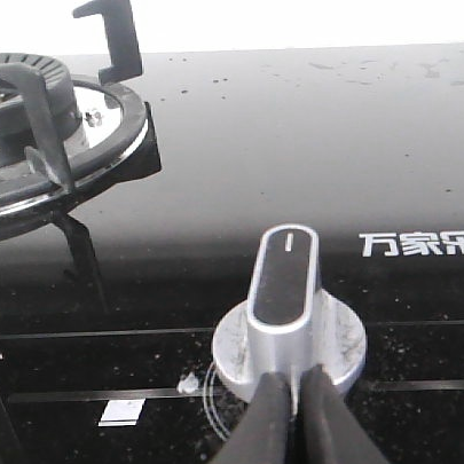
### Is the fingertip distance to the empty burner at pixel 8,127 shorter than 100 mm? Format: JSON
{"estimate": false}

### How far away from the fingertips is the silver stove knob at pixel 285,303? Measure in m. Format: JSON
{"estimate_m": 0.030}

